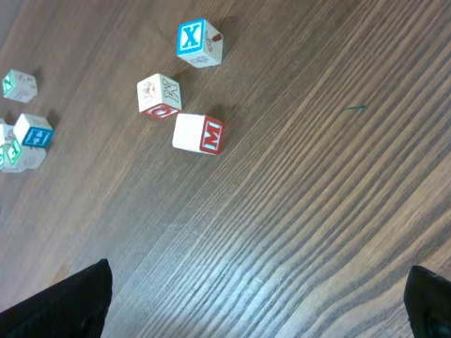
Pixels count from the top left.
From the image, the width of the blue-marked cube near <199, 47> is estimated at 40 mm.
